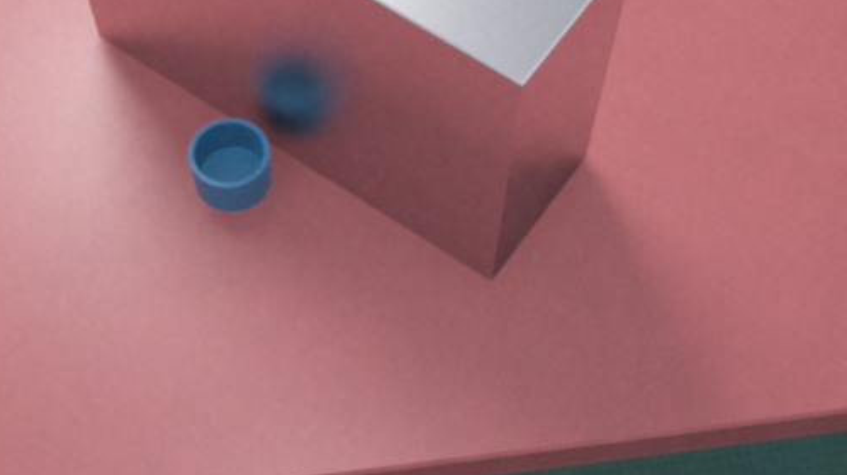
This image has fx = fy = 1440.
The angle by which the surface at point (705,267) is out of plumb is 90°.
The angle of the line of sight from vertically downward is 28°.
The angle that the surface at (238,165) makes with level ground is 0°.
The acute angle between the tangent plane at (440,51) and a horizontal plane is 90°.
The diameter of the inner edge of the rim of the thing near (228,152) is 35 mm.
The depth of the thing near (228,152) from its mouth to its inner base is 22 mm.
